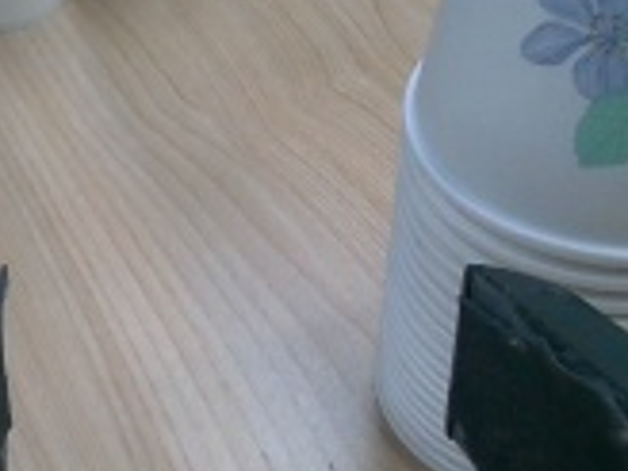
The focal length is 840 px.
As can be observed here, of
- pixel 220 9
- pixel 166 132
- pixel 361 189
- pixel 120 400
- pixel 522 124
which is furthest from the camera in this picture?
pixel 220 9

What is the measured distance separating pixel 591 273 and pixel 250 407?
0.112 m

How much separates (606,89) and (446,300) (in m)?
0.057

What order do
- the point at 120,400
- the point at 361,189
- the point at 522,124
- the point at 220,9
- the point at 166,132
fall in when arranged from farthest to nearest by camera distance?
1. the point at 220,9
2. the point at 166,132
3. the point at 361,189
4. the point at 120,400
5. the point at 522,124

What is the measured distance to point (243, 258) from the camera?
0.268 meters

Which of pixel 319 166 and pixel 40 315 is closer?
pixel 40 315

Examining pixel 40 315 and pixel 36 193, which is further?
pixel 36 193

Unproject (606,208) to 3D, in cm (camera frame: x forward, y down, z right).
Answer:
(14.1, -0.4, 4.5)

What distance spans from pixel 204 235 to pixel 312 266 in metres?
0.038

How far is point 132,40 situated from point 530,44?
24.8 centimetres

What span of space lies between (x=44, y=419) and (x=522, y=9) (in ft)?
0.552

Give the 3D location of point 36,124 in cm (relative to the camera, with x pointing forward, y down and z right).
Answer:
(31.4, -4.3, -10.8)

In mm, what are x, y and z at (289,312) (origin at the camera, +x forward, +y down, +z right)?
(254, 23, -8)

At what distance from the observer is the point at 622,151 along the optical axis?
0.134 metres

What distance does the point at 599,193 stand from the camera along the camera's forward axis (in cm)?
14.0

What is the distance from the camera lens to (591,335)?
3.47 inches

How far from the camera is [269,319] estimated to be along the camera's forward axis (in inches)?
9.93

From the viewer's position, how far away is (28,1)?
0.350 m

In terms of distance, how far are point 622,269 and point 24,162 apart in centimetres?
22.1

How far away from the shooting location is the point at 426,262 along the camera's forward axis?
0.172 metres

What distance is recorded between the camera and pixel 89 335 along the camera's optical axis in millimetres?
248

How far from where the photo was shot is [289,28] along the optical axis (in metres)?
0.350
